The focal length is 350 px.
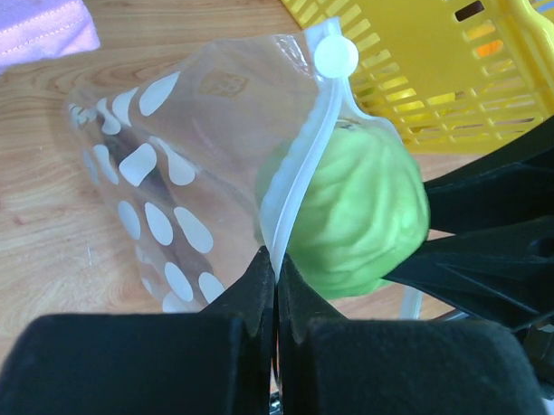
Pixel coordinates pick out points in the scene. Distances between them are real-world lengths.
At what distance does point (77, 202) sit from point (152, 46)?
0.562 ft

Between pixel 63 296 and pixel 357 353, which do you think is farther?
pixel 63 296

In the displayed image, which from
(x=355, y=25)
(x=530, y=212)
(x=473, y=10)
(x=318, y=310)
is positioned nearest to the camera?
(x=318, y=310)

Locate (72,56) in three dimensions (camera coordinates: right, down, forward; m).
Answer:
(-0.192, -0.142, 0.330)

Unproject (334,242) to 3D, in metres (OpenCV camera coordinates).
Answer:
(0.023, 0.014, 0.140)

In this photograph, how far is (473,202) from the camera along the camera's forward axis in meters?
0.178

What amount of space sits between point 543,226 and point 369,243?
66 mm

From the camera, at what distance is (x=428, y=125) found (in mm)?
359

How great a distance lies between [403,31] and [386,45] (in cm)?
2.7

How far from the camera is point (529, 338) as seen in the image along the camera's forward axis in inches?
16.72

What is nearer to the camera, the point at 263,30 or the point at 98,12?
the point at 98,12

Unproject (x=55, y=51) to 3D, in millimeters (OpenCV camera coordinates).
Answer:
(-93, -66, 149)

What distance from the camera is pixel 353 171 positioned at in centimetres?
14.4

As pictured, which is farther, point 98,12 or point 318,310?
point 98,12

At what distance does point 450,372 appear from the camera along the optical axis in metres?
0.031

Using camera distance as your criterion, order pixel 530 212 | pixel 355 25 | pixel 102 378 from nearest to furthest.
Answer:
pixel 102 378 < pixel 530 212 < pixel 355 25

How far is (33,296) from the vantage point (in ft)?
1.049

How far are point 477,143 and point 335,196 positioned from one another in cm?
25.3

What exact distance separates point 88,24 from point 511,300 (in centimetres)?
22.0

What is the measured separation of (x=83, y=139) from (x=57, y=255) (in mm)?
111

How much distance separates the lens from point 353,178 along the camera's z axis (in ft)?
0.468

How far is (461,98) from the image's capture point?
302 millimetres

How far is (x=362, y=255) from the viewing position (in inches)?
5.59
